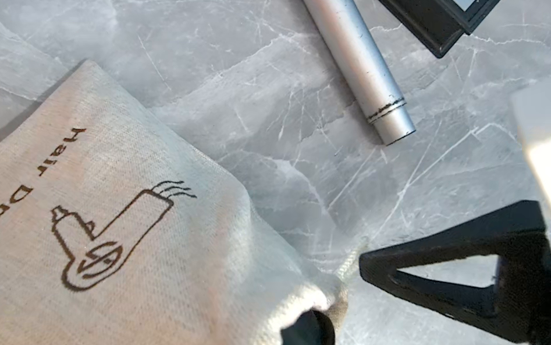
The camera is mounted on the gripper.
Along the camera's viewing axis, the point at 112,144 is 8 in out.
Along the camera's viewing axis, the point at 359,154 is 13 in out.
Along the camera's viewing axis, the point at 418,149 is 13 in out.
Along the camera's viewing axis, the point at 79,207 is 7 in out.
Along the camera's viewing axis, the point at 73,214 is 7 in out.
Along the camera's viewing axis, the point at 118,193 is 7 in out.
